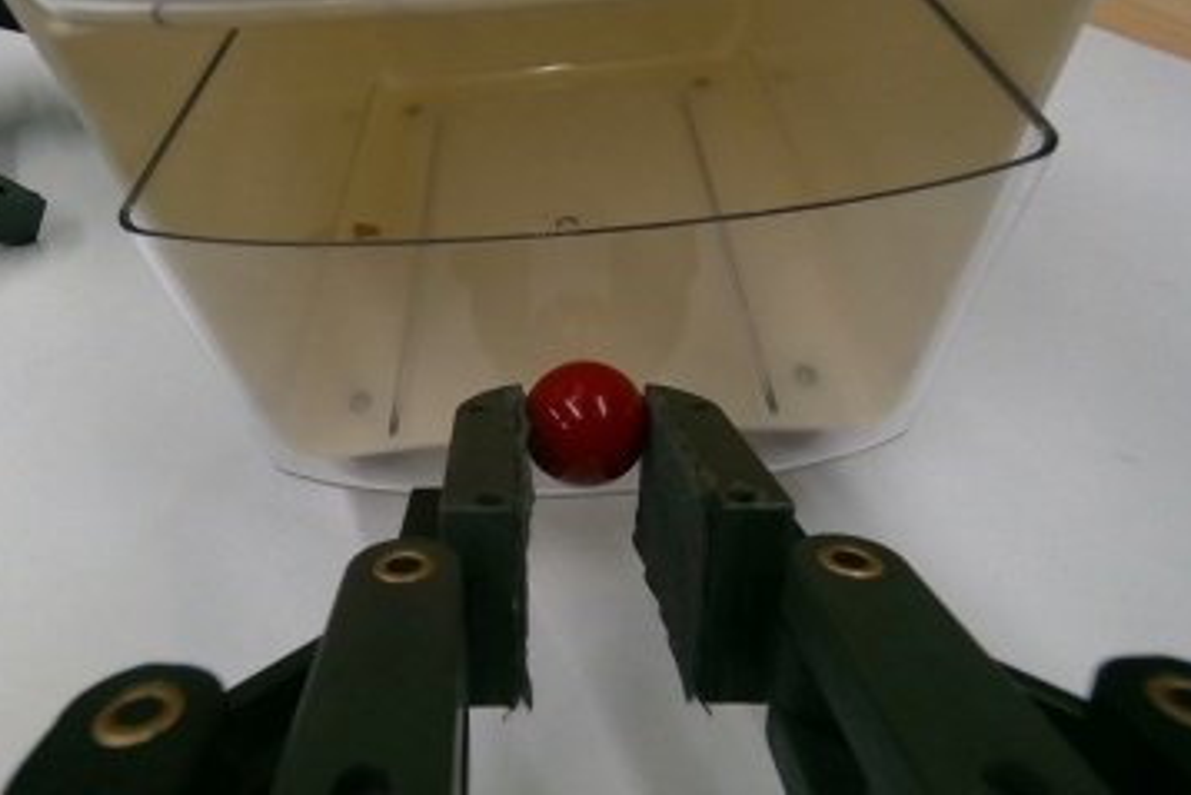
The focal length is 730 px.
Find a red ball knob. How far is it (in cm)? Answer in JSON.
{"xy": [587, 424], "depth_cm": 9.5}
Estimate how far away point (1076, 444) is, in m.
0.153
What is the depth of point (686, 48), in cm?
26.6
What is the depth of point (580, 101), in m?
0.258
